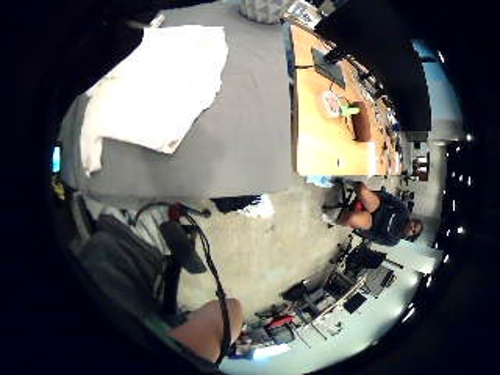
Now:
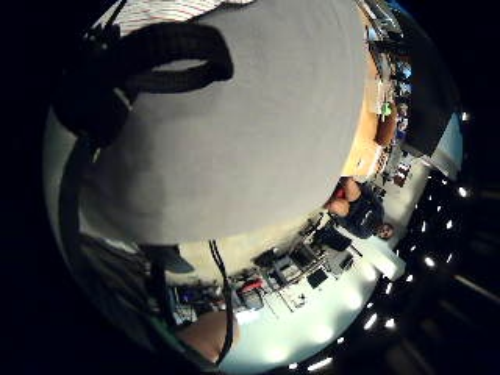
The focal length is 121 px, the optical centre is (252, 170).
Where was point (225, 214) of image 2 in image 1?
[211, 179]
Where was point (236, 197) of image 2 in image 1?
[215, 170]
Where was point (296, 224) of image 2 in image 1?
[323, 250]
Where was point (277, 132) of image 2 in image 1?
[227, 144]
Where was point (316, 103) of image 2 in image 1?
[245, 129]
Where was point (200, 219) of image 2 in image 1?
[201, 180]
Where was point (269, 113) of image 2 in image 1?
[222, 138]
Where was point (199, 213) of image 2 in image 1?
[201, 176]
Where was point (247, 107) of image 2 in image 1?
[214, 137]
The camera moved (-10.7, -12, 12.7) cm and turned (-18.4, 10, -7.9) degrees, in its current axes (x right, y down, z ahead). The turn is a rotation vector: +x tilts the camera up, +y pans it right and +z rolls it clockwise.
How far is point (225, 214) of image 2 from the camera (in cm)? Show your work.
Match in image 1: (211, 179)
Lens distortion: small
Corrected for the turn = (211, 179) rotated by (18.4, -10, 7.9) degrees = (185, 130)
Disparity in y = 130 − 214 = -84 px
Pixels from centre = 130 − 170 = -40 px
Depth = (focal length × move down − pixels from centre × move ahead) ÷ disparity = (121 × (-12) − (-40) × 12.7) ÷ (-84) = (-1452 − (-508)) ÷ (-84) = -944 ÷ (-84) = 11.2 cm
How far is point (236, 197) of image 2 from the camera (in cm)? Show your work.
Match in image 1: (215, 170)
Lens distortion: small
Corrected for the turn = (215, 170) rotated by (18.4, -10, 7.9) degrees = (190, 121)
Disparity in y = 121 − 197 = -76 px
Pixels from centre = 121 − 170 = -49 px
Depth = (focal length × move down − pixels from centre × move ahead) ÷ disparity = (121 × (-12) − (-49) × 12.7) ÷ (-76) = (-1452 − (-622.3)) ÷ (-76) = -829.7 ÷ (-76) = 10.9 cm
